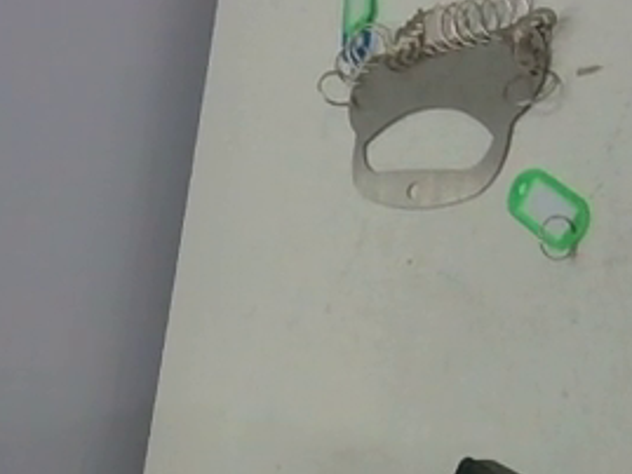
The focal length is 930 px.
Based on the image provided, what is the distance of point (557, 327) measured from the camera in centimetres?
38.4

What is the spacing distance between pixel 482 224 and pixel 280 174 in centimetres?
20.3

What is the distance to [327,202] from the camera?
0.56 metres

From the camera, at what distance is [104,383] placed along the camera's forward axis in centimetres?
73.5

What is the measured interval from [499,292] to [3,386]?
1.415 ft

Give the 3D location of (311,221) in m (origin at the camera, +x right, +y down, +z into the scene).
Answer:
(-0.004, -0.008, 0.567)

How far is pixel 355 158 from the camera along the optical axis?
540 mm

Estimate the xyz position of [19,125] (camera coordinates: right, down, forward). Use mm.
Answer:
(-229, -87, 710)

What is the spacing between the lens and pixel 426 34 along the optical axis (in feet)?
1.66

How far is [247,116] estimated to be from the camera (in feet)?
2.20

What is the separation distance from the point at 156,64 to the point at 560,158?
1.470ft

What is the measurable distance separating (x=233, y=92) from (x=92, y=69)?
0.13 meters

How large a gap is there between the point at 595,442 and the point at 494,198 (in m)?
0.13

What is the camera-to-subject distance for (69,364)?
0.72 metres

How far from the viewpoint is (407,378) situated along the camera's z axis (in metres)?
0.46

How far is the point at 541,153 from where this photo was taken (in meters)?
0.42

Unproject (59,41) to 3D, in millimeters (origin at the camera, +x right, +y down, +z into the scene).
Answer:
(-202, -153, 732)

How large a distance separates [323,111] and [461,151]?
142 mm
